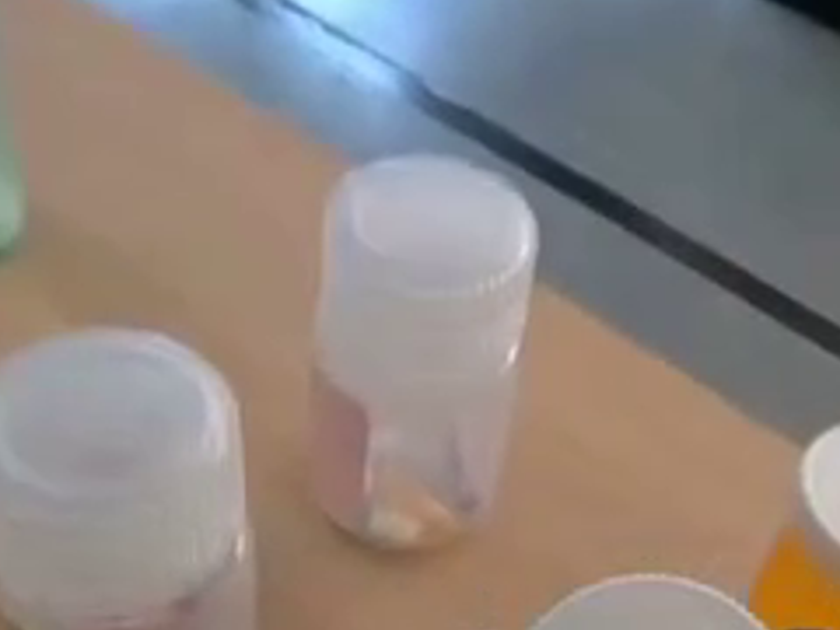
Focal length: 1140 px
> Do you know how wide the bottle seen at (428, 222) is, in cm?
~3.1 cm
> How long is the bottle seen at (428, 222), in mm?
~67 mm
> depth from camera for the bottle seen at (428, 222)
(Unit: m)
~0.167 m
